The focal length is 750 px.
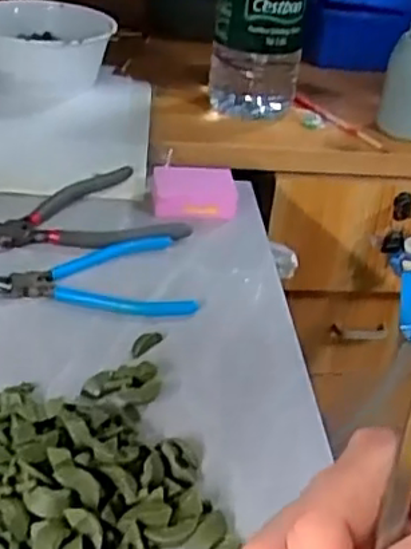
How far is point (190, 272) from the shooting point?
1.993 ft

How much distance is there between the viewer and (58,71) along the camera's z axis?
828 mm

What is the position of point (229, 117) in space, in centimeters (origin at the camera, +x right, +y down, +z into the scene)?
(2.8, -18.2, 86.1)

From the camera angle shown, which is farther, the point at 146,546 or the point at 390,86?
the point at 390,86

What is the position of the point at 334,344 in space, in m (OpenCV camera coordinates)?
(0.167, 0.091, 0.981)

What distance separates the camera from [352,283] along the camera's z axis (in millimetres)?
902

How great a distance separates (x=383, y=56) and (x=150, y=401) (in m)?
0.786

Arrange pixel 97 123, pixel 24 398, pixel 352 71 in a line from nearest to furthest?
pixel 24 398 → pixel 97 123 → pixel 352 71

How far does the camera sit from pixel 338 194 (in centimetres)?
83.4

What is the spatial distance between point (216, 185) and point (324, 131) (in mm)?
203

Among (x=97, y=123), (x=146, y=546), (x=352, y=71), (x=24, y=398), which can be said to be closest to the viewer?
(x=146, y=546)

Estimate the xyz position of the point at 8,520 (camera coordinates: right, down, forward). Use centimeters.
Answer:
(-9.7, 12.0, 38.1)

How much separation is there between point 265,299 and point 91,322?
13.7 cm

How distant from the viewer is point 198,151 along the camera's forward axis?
798mm

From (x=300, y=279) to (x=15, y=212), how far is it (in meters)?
0.359

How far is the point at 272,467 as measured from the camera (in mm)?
450

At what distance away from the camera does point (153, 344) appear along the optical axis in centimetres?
52.1

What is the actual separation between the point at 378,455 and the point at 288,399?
0.267m

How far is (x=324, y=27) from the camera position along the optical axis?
97.9 centimetres

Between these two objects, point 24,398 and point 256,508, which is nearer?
point 256,508

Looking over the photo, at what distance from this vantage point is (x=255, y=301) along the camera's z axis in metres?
0.581

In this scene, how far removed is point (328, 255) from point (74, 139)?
0.323 m
